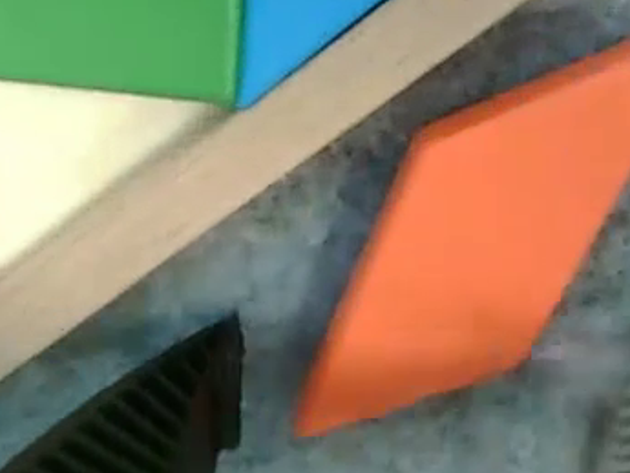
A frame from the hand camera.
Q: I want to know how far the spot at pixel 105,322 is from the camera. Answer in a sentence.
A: The spot at pixel 105,322 is at a depth of 126 mm.
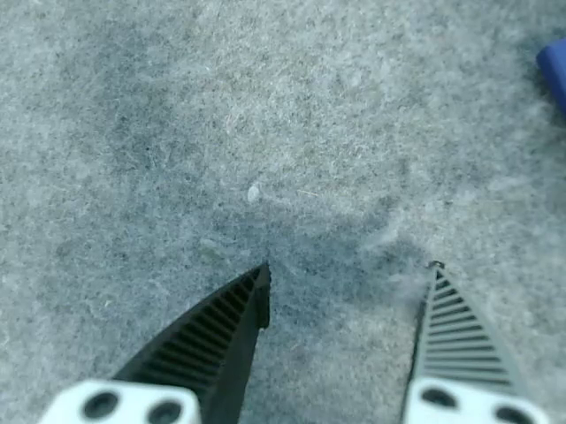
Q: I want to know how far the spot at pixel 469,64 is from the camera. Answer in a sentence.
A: The spot at pixel 469,64 is at a depth of 136 mm.
